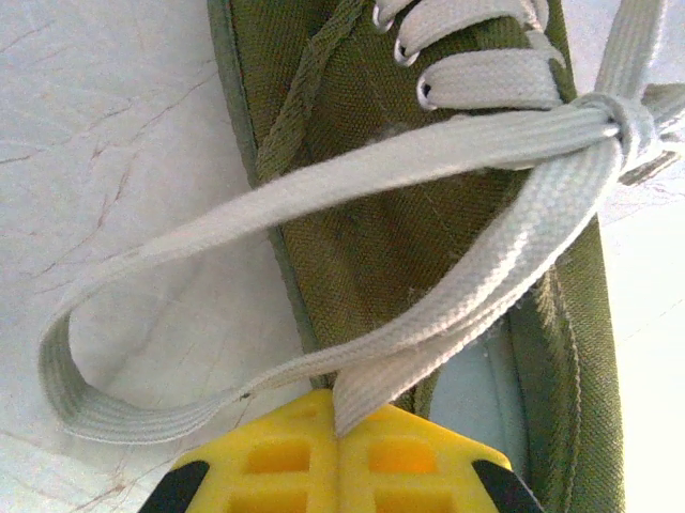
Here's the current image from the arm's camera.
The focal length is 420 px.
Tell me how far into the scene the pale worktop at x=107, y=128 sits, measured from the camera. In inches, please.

4.4 inches

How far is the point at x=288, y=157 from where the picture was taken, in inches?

4.6 inches

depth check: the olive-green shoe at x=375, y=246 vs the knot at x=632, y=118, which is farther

the olive-green shoe

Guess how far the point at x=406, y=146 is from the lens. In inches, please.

2.4 inches

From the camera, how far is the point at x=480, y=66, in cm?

7.4 centimetres

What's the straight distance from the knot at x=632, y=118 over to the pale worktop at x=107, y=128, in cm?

11.6 centimetres

